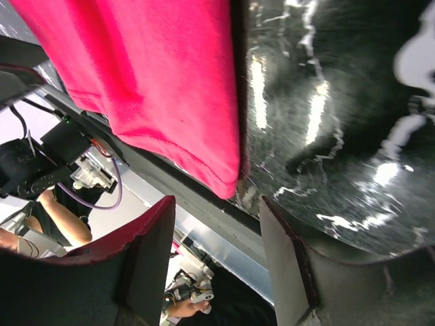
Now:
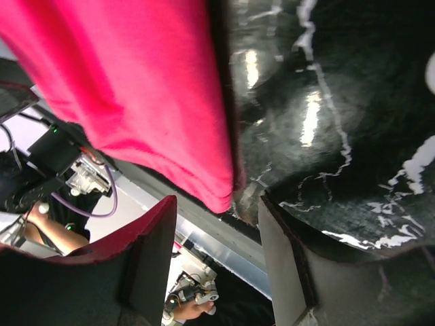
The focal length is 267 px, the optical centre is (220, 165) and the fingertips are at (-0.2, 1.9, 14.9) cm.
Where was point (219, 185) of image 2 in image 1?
[227, 171]
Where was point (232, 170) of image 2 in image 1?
[239, 157]
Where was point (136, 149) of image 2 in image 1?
[151, 137]
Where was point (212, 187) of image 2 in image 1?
[219, 173]
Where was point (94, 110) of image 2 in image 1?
[118, 97]
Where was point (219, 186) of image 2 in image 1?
[226, 172]
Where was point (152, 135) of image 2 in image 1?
[168, 123]
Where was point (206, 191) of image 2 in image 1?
[213, 178]
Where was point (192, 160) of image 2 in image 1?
[203, 147]
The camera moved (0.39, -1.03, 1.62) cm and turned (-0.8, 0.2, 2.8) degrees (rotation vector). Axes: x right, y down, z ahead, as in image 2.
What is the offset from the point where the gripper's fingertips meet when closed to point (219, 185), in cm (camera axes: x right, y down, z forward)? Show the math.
Match in image 1: (227, 171)
Lens distortion: small
With the camera's turn undone = (227, 171) rotated by (0.8, -0.2, -2.8) degrees = (226, 167)
Parallax in y = 167 - 185 = -18 px
Pixels from centre = 167 - 165 = 2 px
Depth = (focal length × move down - pixels from centre × move ahead) / parallax = (267 × (-1.03) - 2 × 1.62) / (-18) = (-275.01 - 3.24) / (-18) = -278.25 / (-18) = 15.5 cm
Right of the camera = (x - centre x) × depth / focal length = (219 - 220) × 15.5 / 267 = -0.1 cm
Down from the camera = (y - centre y) × depth / focal length = (185 - 165) × 15.5 / 267 = 1.2 cm
Offset = (right, down, depth) - fingertips = (-0.1, 1.2, 15.5) - (-0.2, 1.9, 14.9) = (0.1, -0.7, 0.6) cm
Would the fingertips close on that exact spot? maybe
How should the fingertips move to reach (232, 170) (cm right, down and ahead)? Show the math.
Match in image 1: (239, 157)
Lens distortion: small
With the camera's turn undone = (239, 157) rotated by (0.8, -0.2, -2.8) degrees = (238, 152)
Parallax in y = 152 - 170 = -18 px
Pixels from centre = 152 - 165 = -13 px
Depth = (focal length × move down - pixels from centre × move ahead) / parallax = (267 × (-1.03) - (-13) × 1.62) / (-18) = (-275.01 - (-21.06)) / (-18) = -253.95 / (-18) = 14.1 cm
Right of the camera = (x - centre x) × depth / focal length = (232 - 220) × 14.1 / 267 = 0.6 cm
Down from the camera = (y - centre y) × depth / focal length = (170 - 165) × 14.1 / 267 = 0.3 cm
Offset = (right, down, depth) - fingertips = (0.6, 0.3, 14.1) - (-0.2, 1.9, 14.9) = (0.8, -1.6, -0.8) cm
Would the fingertips close on that exact spot? maybe
